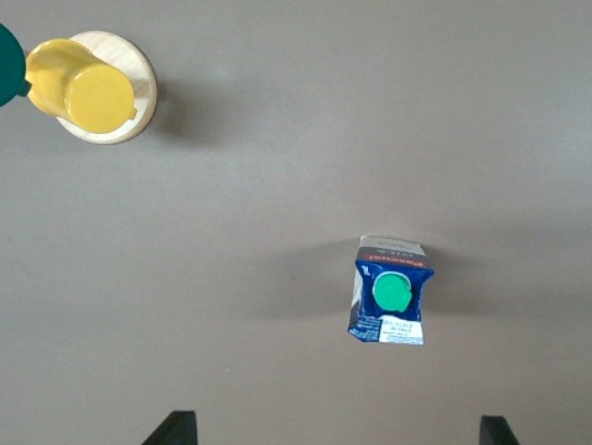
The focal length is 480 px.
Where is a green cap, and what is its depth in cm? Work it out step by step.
Pixel: (391, 285)
Endpoints: (390, 311), (394, 272)
Apparent size = sqrt((394 - 390)**2 + (311 - 272)**2) = 39 px
True size ~ 3.3 cm
Distance from the camera = focal length * true size / apparent size = 480 * 3.3 / 39 = 40.6 cm
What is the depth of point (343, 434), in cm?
65.6
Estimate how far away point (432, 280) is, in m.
0.621
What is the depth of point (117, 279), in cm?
62.6
